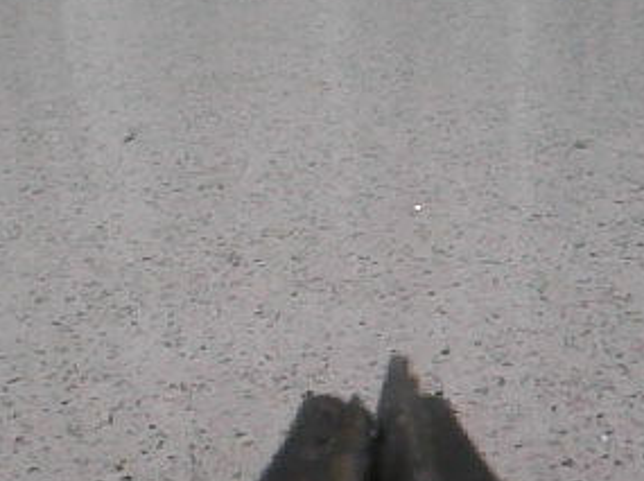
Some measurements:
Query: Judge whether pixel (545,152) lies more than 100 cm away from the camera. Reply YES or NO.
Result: NO
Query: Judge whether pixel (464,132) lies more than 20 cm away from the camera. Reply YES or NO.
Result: YES
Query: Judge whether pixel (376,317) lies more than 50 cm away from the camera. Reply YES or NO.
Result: NO
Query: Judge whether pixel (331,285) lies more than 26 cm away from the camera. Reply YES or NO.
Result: YES
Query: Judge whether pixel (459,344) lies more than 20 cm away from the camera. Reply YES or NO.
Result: YES
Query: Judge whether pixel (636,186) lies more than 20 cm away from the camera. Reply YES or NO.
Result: YES
